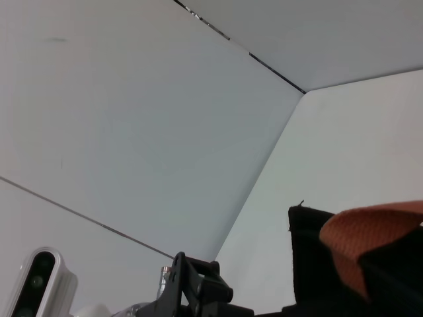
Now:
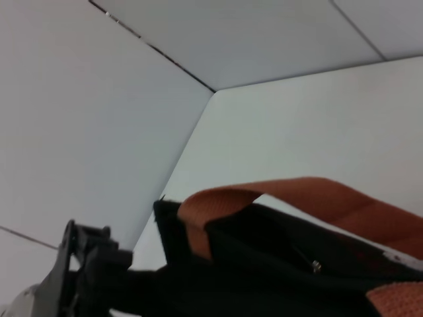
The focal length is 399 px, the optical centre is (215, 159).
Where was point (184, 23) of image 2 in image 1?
[275, 21]
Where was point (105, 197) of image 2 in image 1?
[192, 200]
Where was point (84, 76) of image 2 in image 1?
[175, 80]
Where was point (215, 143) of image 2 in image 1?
[306, 146]
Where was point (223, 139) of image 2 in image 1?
[315, 141]
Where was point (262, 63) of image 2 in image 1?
[360, 59]
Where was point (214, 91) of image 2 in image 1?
[304, 92]
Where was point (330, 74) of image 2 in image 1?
out of view
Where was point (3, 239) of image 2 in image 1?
[99, 236]
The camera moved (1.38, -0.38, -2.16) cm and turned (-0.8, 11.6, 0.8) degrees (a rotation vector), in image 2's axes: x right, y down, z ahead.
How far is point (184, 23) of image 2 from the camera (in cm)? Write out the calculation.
Match in image 1: (275, 21)
Lens distortion: small
Corrected for the turn = (275, 21) rotated by (0.8, -11.6, -0.8) degrees = (192, 16)
Shift in x = 192 − 184 = 8 px, too small to triangulate
Depth ≈ 64.0 cm
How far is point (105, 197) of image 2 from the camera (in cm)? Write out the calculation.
Match in image 1: (192, 200)
Lens distortion: small
Corrected for the turn = (192, 200) rotated by (0.8, -11.6, -0.8) degrees = (109, 197)
Shift in x = 109 − 105 = 4 px, too small to triangulate
Depth ≈ 76.2 cm
